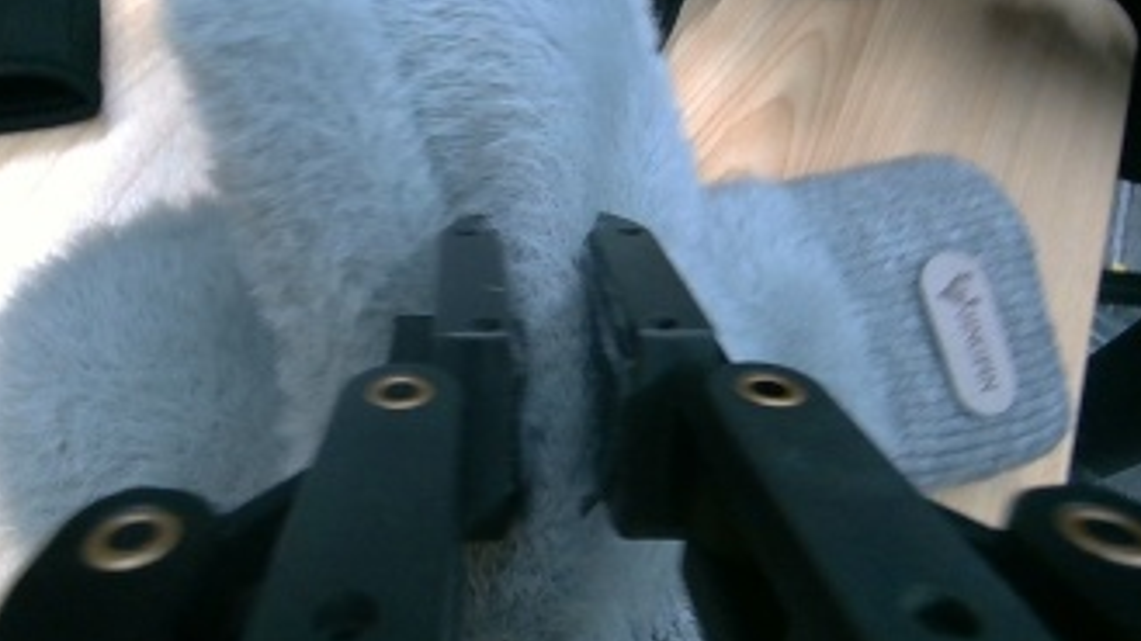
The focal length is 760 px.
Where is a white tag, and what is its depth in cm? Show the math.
Position in the image: (955, 282)
Opposite edges: (942, 253), (996, 414)
Apparent size = √((996 - 942)² + (414 - 253)²) = 170 px
Real size ≈ 3.7 cm
Distance from the camera = focal length · real size / apparent size = 760 · 3.7 / 170 = 16.5 cm
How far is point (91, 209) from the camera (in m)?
0.163
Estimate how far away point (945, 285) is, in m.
0.171
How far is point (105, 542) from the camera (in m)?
0.058
